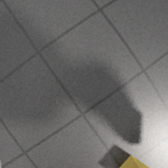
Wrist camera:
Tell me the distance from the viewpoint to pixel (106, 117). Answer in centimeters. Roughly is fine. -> 13 cm
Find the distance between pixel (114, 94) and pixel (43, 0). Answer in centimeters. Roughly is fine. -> 8 cm
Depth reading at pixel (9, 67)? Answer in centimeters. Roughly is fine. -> 13 cm
